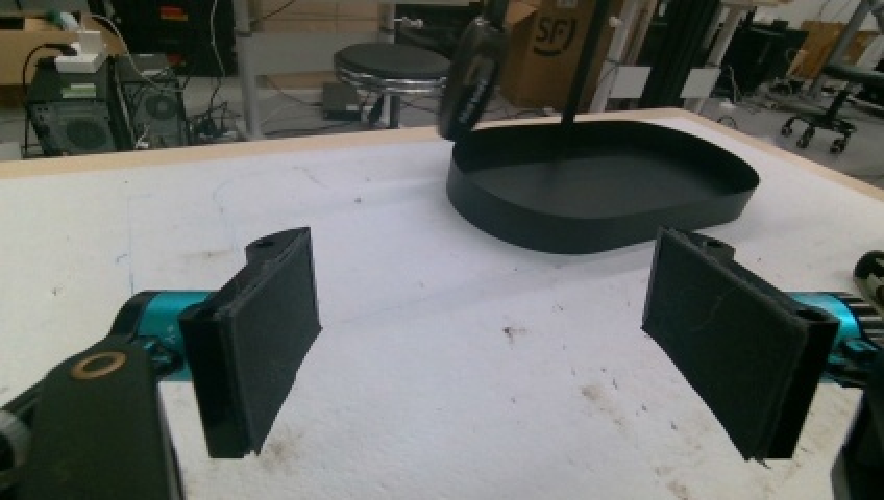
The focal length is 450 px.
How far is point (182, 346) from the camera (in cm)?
7.5
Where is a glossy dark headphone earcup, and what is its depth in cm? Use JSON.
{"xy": [474, 71], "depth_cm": 34.1}
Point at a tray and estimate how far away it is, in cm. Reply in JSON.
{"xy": [570, 190], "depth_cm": 39.6}
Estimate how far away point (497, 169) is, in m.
0.410
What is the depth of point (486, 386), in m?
0.214
